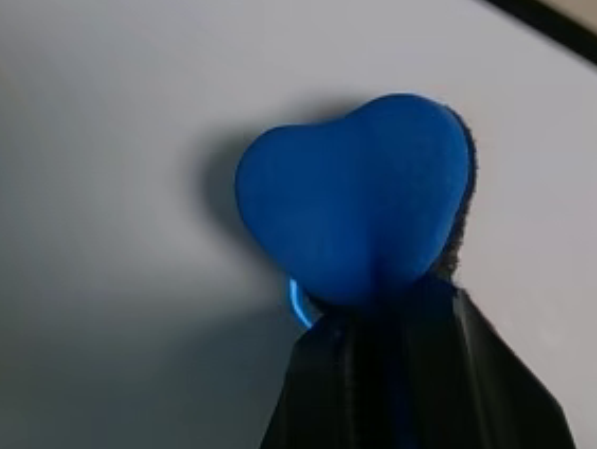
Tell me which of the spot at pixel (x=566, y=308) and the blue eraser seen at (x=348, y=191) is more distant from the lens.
spot at pixel (x=566, y=308)
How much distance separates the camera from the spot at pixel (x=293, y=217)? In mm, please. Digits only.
138
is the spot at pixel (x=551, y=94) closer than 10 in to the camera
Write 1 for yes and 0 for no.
1
